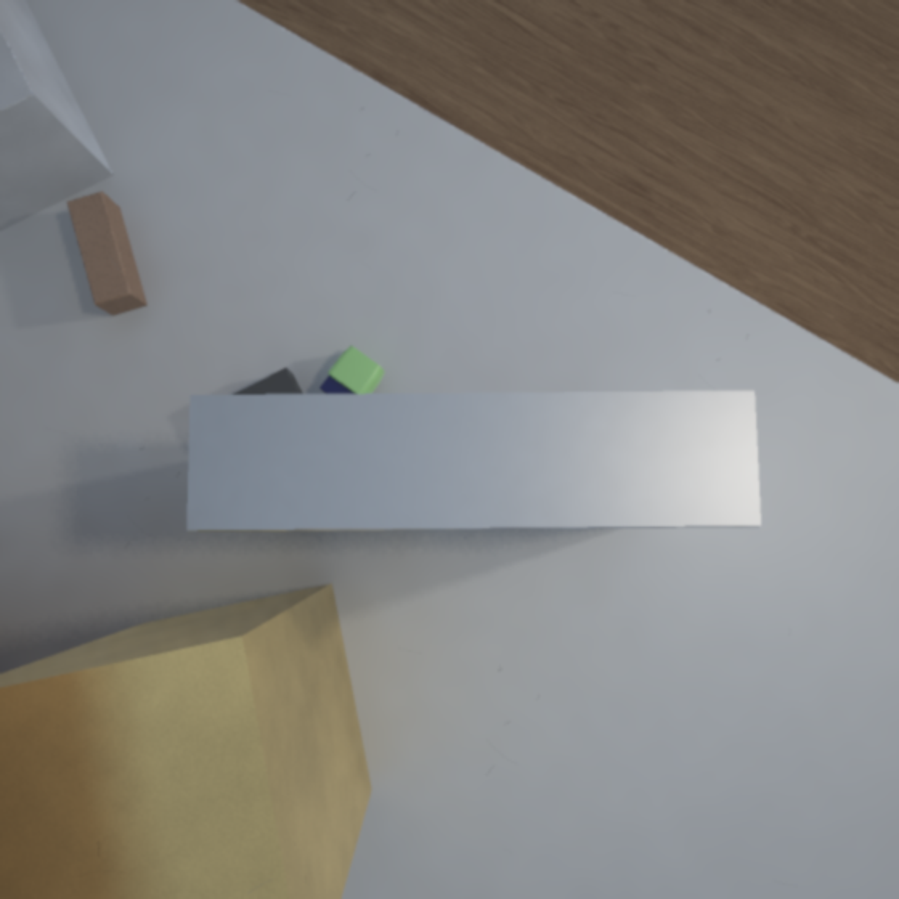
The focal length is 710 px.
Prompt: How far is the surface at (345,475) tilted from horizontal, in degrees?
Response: 0

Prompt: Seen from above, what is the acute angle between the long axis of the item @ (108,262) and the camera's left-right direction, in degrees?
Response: 73

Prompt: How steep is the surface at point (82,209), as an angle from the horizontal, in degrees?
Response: 0

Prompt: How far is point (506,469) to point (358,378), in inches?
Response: 5.8

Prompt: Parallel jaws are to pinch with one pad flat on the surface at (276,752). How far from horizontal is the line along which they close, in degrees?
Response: 0

